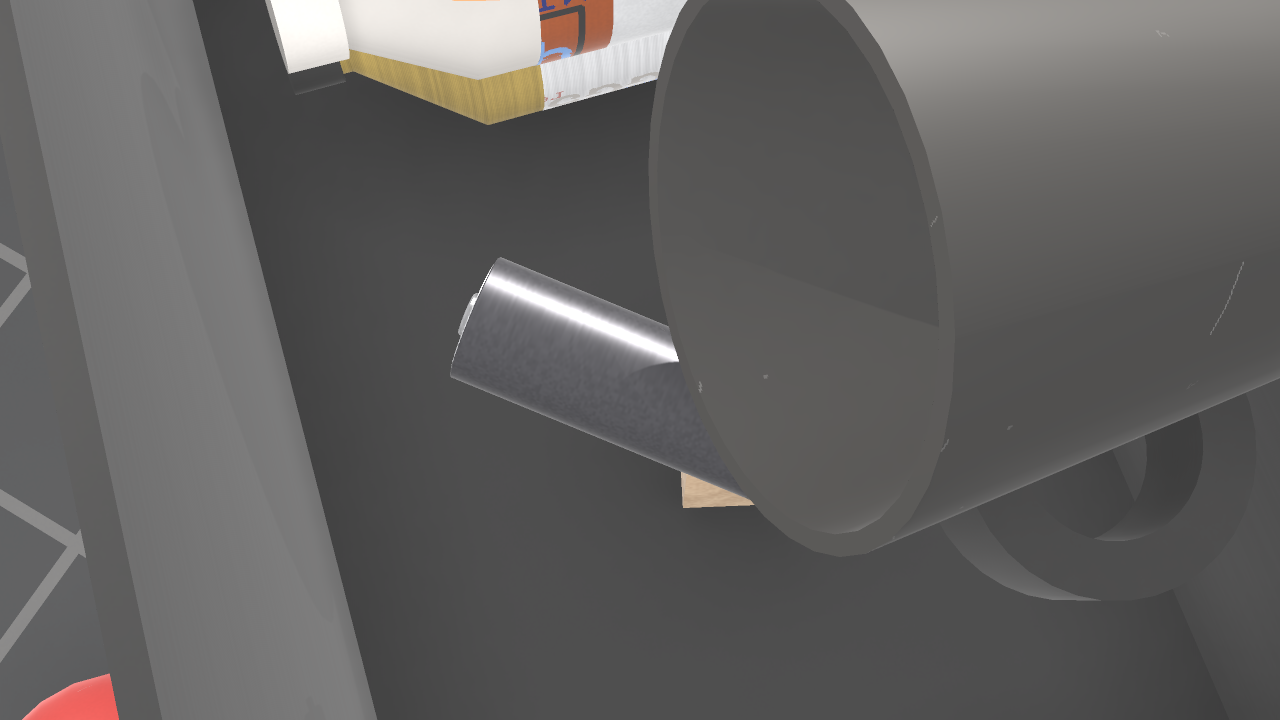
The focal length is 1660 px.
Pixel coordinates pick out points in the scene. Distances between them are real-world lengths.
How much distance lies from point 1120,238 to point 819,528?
5.6 cm

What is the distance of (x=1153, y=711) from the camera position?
39.1 centimetres

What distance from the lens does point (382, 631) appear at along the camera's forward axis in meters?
0.397

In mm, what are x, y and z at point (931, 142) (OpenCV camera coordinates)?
(32, -24, 180)

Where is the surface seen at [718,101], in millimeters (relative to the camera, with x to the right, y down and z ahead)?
(11, -37, 240)

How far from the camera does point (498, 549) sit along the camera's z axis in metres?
0.404

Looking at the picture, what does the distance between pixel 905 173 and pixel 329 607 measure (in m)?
0.170

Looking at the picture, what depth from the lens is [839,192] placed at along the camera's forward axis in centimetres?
25.5

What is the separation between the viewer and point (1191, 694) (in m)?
0.393

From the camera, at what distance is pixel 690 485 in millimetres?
388

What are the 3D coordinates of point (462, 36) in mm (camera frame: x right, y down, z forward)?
(-36, -66, 338)

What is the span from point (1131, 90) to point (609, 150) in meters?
0.256

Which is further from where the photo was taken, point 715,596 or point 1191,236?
point 715,596

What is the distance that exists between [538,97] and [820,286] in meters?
0.174

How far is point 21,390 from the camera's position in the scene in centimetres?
42.1

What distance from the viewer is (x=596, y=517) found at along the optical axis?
1.335ft

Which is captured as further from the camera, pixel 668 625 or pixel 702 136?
pixel 668 625

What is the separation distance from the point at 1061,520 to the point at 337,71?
210 millimetres

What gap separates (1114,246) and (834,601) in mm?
220

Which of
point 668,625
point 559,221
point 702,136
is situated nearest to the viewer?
point 702,136

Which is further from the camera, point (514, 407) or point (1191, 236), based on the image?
point (514, 407)

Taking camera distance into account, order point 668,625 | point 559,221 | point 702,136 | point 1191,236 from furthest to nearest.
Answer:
1. point 559,221
2. point 668,625
3. point 702,136
4. point 1191,236

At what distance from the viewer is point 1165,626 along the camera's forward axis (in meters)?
0.398
